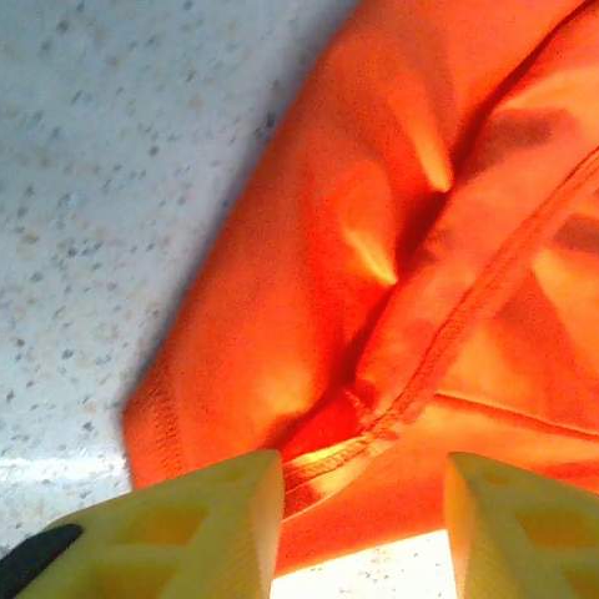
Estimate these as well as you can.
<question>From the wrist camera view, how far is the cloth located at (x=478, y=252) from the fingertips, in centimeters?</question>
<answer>About 13.7 cm</answer>
